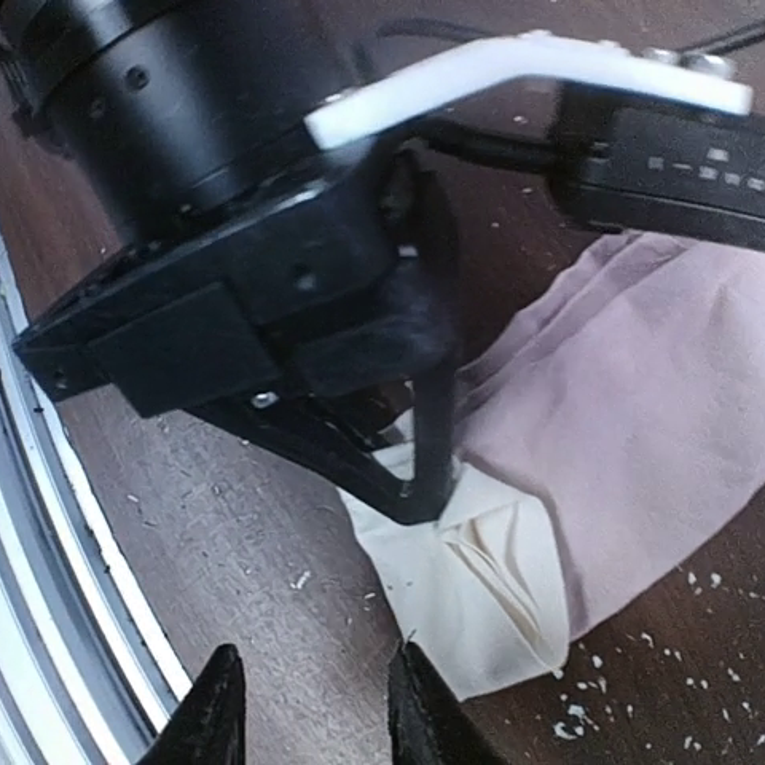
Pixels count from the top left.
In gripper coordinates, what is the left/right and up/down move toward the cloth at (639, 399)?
100 mm right; 24 mm up
